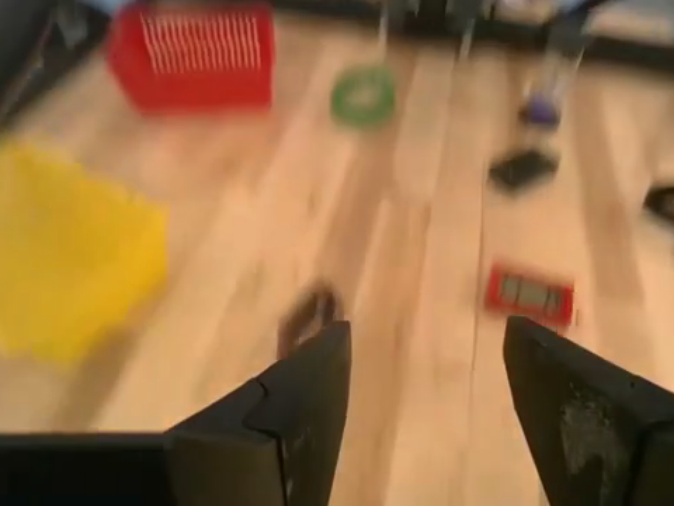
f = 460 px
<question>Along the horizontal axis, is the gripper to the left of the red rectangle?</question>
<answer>Yes</answer>
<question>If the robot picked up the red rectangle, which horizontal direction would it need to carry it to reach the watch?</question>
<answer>Left</answer>
